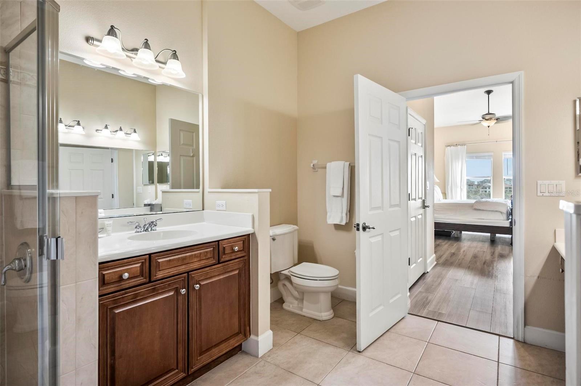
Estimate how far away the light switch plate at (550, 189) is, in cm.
219.6
